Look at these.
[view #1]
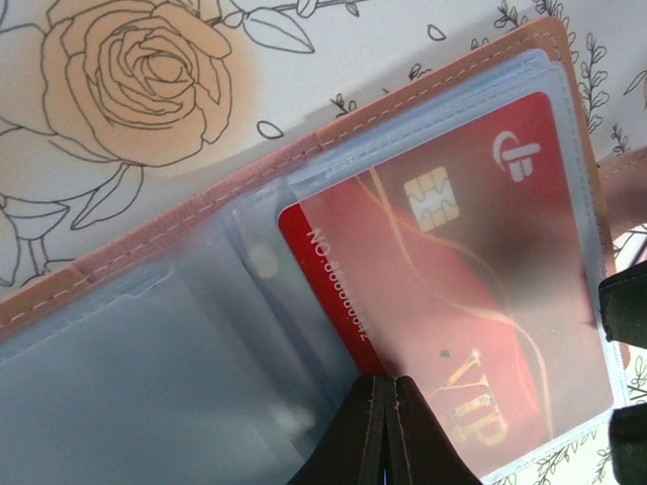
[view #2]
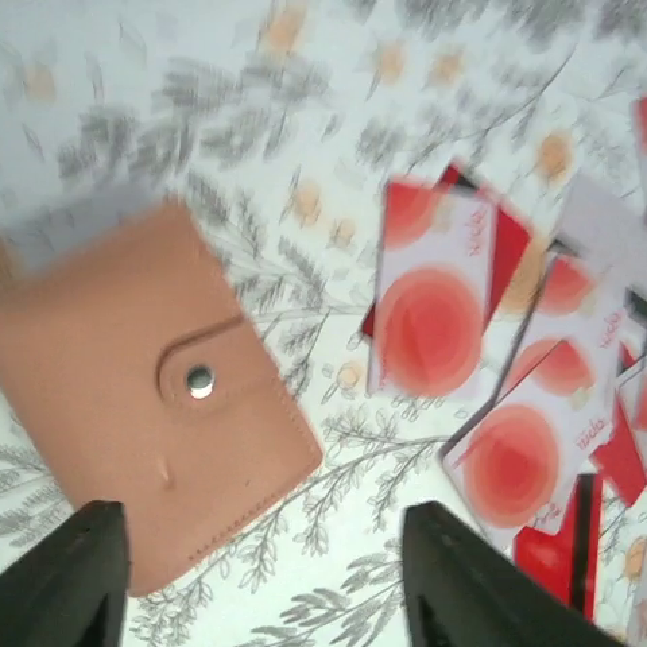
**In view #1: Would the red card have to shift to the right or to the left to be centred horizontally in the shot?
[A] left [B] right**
[A] left

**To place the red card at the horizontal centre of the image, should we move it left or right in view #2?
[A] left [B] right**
[A] left

